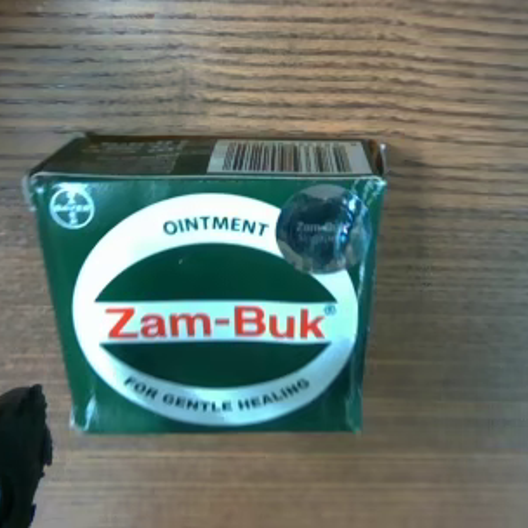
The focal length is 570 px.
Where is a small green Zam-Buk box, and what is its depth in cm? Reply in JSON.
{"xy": [207, 233], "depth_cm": 10.5}
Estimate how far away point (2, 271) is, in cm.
13.7
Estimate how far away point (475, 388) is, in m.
0.155
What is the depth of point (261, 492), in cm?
17.0
